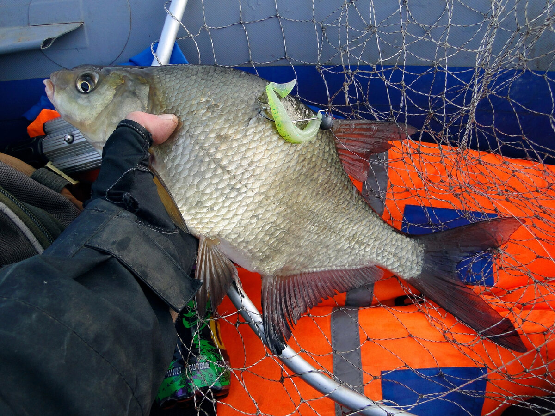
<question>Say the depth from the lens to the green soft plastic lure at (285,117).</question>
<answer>30.9 cm.</answer>
